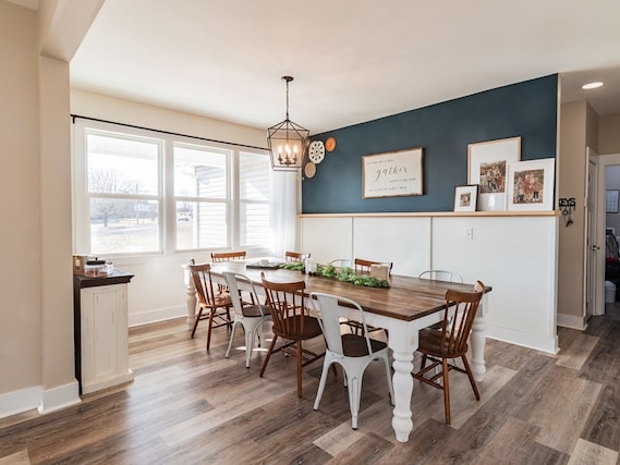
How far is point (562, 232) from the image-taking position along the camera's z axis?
13.8ft

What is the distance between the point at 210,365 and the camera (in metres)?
3.05

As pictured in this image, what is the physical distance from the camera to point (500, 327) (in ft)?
12.1

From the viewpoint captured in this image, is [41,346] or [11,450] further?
[41,346]

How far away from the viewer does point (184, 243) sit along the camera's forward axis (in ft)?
15.3

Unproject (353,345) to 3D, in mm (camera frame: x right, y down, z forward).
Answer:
(290, 752, 2336)

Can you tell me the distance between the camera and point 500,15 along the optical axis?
2.34 meters

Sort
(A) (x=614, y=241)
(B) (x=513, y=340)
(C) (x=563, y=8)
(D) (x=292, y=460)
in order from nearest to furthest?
(D) (x=292, y=460) → (C) (x=563, y=8) → (B) (x=513, y=340) → (A) (x=614, y=241)

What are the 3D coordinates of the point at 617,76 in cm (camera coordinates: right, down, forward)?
(295, -150, 336)

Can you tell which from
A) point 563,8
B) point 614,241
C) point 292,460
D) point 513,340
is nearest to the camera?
point 292,460

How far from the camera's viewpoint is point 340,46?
278 centimetres

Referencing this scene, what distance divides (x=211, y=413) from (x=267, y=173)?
150 inches

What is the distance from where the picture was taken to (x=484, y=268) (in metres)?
3.75

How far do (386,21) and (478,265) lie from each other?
103 inches

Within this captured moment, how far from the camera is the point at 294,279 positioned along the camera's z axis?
3021 millimetres

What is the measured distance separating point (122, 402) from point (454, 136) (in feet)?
13.5

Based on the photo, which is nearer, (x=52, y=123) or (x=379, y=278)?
(x=52, y=123)

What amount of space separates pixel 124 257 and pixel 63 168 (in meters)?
1.94

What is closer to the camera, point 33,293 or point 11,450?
point 11,450

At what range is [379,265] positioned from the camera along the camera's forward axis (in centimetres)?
313

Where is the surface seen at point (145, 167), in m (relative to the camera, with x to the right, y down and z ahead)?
(-2.00, -0.80, 4.31)

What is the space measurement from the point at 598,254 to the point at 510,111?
2533 millimetres

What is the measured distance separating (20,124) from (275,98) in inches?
95.1
